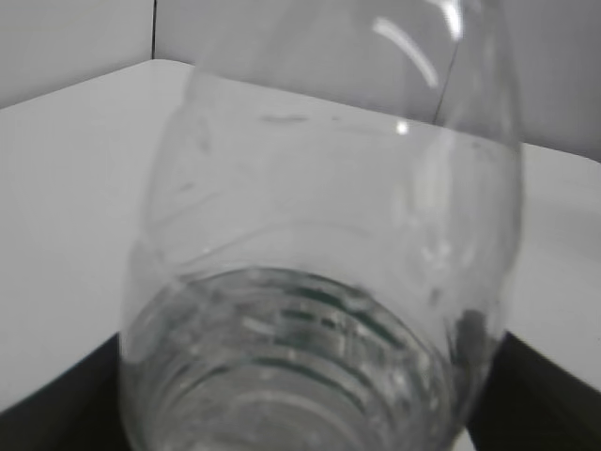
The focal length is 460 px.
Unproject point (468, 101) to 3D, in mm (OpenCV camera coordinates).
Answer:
(219, -141, 607)

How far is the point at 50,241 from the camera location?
242 mm

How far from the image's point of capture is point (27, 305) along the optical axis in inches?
7.85

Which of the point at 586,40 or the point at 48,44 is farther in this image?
the point at 586,40

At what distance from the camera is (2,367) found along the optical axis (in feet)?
0.558

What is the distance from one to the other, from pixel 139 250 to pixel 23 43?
0.261m

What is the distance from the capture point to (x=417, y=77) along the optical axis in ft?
1.977

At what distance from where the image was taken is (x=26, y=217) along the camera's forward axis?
0.256 meters

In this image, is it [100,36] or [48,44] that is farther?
[100,36]

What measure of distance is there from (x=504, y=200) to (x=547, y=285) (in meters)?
0.141

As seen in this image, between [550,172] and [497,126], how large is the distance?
12.8 centimetres

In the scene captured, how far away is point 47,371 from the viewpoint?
17.3cm

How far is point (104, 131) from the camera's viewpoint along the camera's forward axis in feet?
1.251

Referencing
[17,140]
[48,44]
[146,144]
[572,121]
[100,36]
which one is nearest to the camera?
[17,140]

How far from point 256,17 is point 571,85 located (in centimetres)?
39.5

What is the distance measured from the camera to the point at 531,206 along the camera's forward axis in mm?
410

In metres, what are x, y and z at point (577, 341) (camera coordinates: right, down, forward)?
(0.149, 0.071, 0.251)
